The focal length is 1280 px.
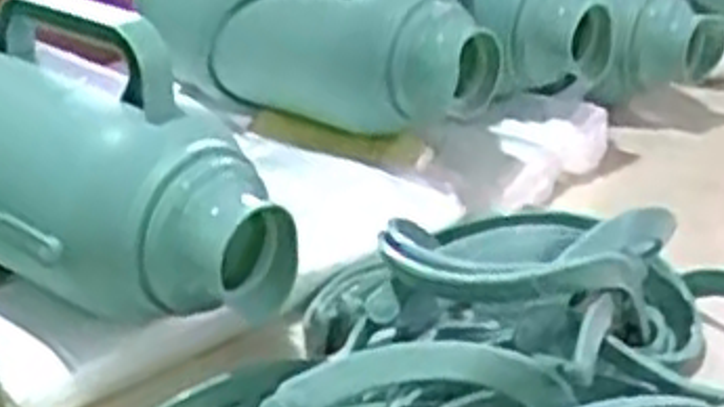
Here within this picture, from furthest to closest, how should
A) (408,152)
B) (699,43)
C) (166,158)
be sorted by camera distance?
1. (699,43)
2. (408,152)
3. (166,158)

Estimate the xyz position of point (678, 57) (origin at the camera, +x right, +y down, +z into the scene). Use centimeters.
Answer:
(30.4, -14.0, 124.7)

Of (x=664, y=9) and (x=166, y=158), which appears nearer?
(x=166, y=158)

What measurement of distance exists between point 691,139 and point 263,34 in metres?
0.436

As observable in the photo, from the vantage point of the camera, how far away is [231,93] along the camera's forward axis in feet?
3.961

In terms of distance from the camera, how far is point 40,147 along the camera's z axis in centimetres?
82.8

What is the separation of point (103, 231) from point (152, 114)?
0.085 metres

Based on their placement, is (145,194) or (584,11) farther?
(584,11)

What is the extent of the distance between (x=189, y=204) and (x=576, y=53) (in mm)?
520

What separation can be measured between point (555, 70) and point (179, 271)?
21.58 inches

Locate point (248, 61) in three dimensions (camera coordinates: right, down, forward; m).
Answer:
(-0.103, -0.128, 1.162)

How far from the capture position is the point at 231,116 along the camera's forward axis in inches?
46.46

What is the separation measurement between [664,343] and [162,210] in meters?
0.354

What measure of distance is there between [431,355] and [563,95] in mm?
540

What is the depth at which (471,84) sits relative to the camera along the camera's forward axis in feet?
3.534

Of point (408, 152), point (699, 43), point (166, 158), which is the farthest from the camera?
point (699, 43)

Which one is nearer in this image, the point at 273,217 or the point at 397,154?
the point at 273,217

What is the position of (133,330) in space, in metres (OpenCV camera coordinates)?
(-0.143, 0.079, 0.795)

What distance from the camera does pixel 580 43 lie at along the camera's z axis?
1.170m

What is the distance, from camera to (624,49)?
1.223 m

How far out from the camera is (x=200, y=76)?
120.6 cm

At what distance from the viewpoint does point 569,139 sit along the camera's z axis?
1.150 meters

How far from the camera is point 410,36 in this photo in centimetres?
102.5
